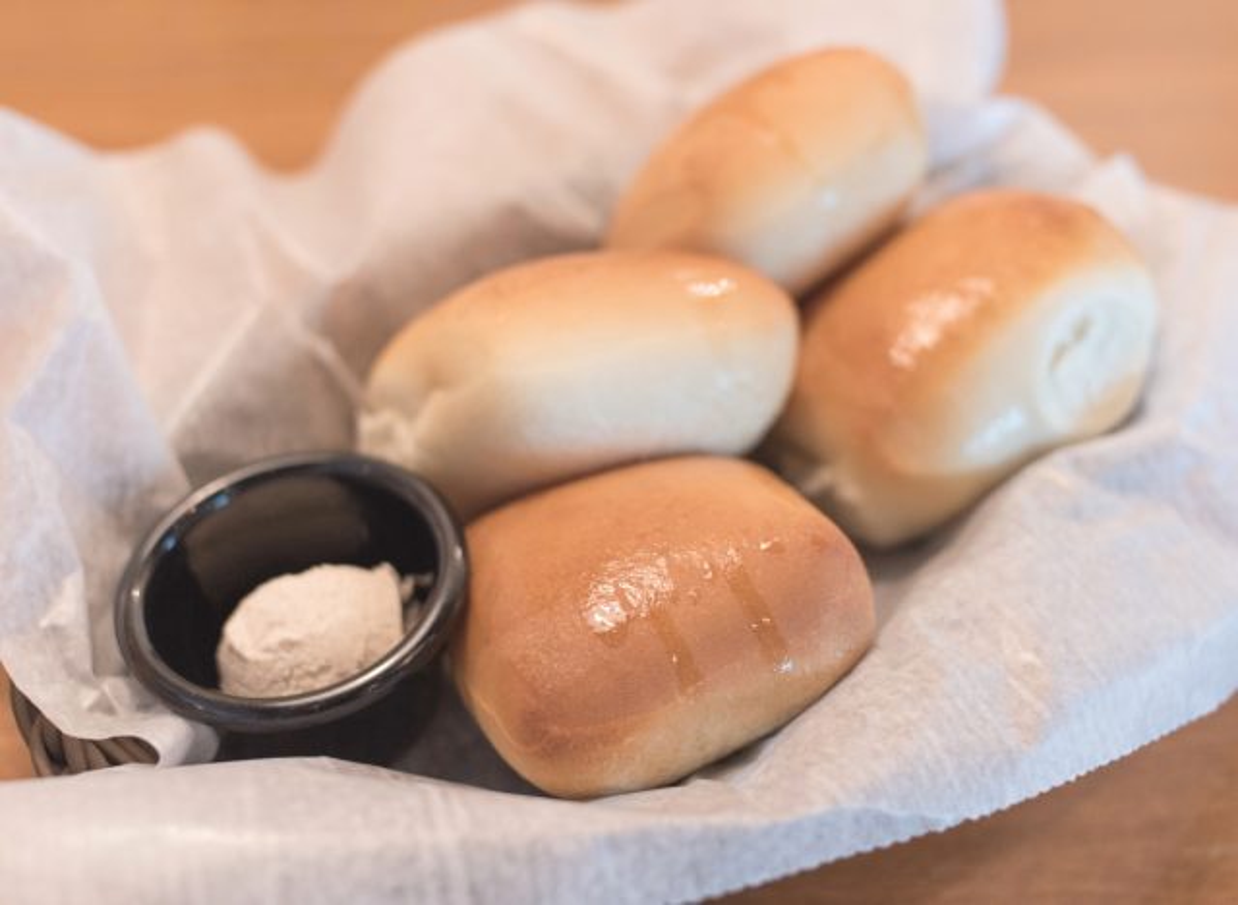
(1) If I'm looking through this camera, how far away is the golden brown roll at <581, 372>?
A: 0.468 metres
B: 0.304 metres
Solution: B: 0.304 metres
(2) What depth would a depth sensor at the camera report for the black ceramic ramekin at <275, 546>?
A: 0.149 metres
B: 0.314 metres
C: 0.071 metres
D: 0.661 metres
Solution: B: 0.314 metres
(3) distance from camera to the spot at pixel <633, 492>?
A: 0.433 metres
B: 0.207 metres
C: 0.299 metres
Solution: C: 0.299 metres
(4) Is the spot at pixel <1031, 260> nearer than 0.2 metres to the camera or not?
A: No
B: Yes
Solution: A: No
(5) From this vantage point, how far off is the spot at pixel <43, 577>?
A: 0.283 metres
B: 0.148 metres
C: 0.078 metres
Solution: A: 0.283 metres
